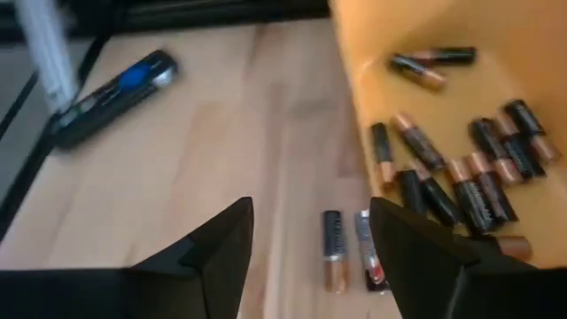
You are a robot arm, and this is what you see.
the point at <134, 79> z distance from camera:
26.3 cm
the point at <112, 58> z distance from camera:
31.5 cm
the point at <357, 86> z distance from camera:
23.7 cm
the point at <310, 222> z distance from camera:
19.6 cm
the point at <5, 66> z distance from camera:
33.6 cm
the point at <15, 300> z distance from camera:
3.5 cm
